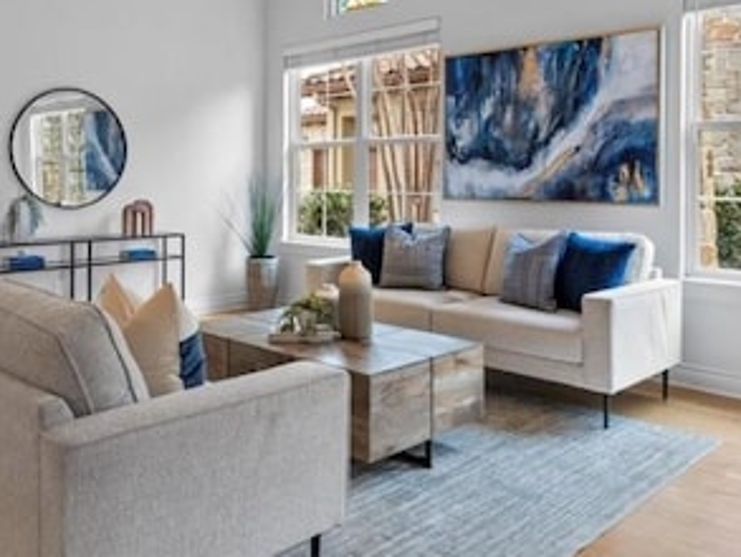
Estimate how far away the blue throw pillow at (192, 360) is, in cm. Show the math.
Edge pixels: (192, 333), (193, 388)
Actual span ≈ 15.8 cm
Apparent span = √((193 − 192)² + (388 − 333)²) = 55 px
Focal length ≈ 770 px
Distance from the camera = focal length × actual span ÷ apparent span = 770 × 15.8 ÷ 55 = 221.2 cm
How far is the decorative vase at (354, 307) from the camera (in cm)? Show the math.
Edge pixels: (355, 261), (354, 342)
Actual span ≈ 36.8 cm
Apparent span = √((355 − 354)² + (342 − 261)²) = 81 px
Distance from the camera = focal length × actual span ÷ apparent span = 770 × 36.8 ÷ 81 = 349.8 cm
